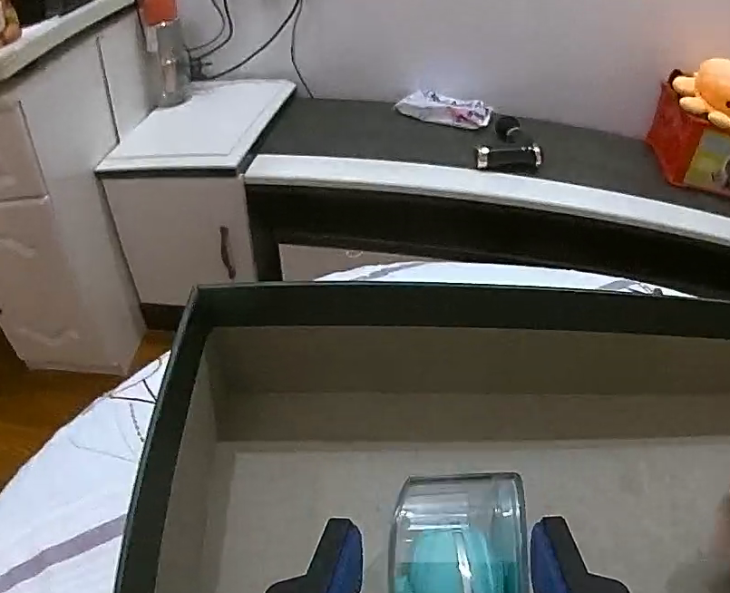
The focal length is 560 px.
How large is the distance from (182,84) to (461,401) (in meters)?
1.140

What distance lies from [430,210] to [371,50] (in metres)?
0.446

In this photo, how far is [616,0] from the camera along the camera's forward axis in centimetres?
95.9

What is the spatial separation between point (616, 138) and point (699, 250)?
0.355 meters

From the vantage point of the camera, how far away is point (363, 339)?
7.58 inches

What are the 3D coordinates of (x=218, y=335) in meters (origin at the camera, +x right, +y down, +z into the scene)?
(-0.051, 0.012, 0.188)

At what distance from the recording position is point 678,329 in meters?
0.188

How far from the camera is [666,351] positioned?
0.193 metres

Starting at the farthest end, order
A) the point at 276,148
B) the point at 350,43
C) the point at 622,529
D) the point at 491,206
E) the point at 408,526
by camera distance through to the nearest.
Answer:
the point at 350,43, the point at 276,148, the point at 491,206, the point at 622,529, the point at 408,526

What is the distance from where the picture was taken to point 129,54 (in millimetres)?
997

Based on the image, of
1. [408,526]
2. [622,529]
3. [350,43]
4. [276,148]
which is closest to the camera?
[408,526]

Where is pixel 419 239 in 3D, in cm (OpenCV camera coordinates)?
(9.5, -10.2, 99.0)

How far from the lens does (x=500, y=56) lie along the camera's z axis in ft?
3.597

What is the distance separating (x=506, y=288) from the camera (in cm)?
18.1

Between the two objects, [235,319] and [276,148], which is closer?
[235,319]

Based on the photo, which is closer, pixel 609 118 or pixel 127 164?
pixel 127 164

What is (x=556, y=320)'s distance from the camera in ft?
0.617

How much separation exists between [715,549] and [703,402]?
0.226 ft

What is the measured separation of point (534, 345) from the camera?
194 mm

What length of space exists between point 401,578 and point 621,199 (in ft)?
3.145

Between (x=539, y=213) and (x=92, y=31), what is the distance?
34.50 inches

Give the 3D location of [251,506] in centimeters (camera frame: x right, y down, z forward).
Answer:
(-4.0, 7.0, 17.8)
